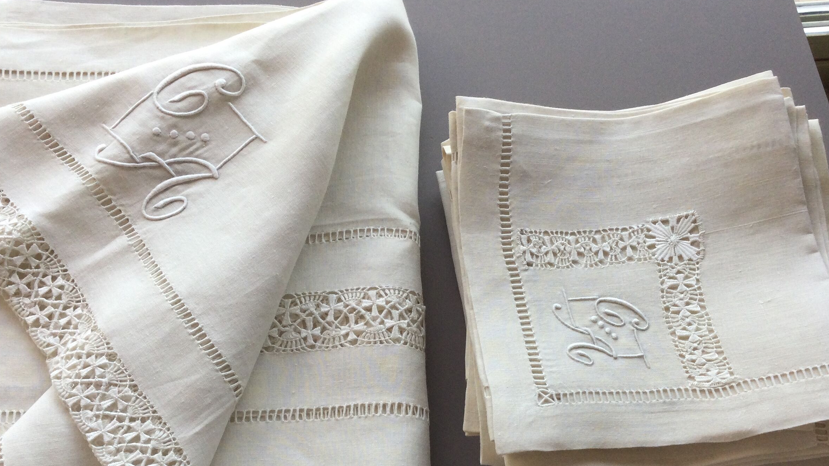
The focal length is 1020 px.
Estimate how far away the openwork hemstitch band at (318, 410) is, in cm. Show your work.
Edge pixels: (233, 414), (427, 410)
Physical size ≈ 11.5 cm
Size in the image = √((427 − 233)² + (414 − 410)²) = 194 px
Depth = focal length × physical size / size in the image = 1020 × 11.5 / 194 = 60.5 cm
